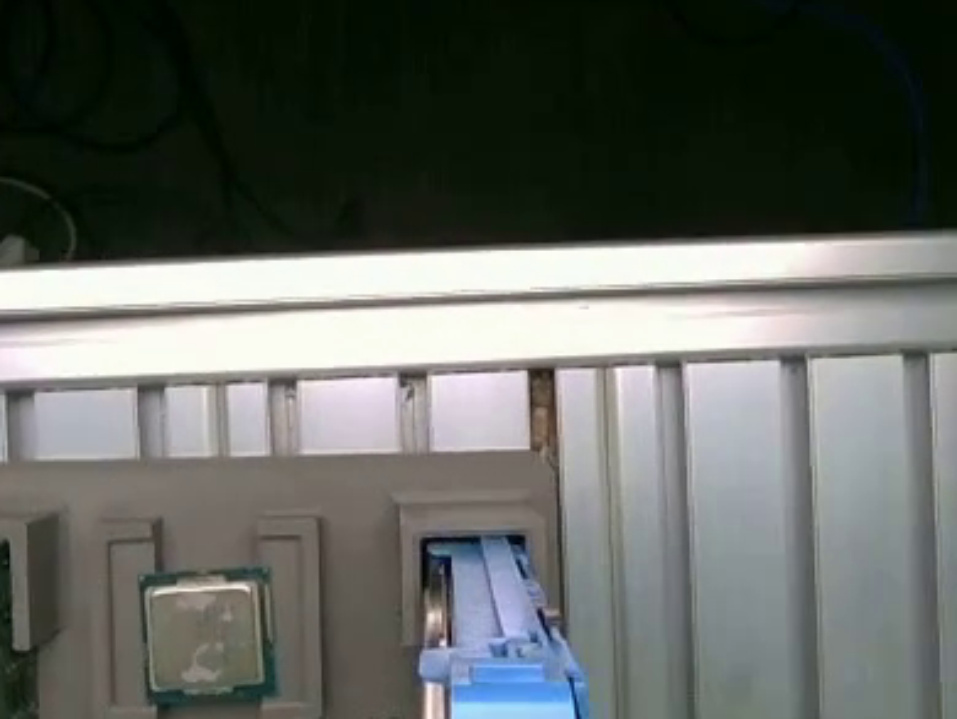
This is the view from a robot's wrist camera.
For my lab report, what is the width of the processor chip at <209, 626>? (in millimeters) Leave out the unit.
35
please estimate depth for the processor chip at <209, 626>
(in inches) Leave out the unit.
10.8
